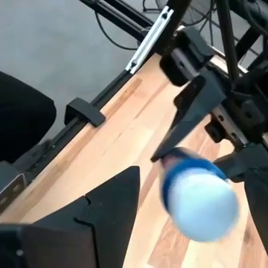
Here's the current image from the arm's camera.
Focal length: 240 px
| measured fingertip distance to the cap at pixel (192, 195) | 1.7cm |
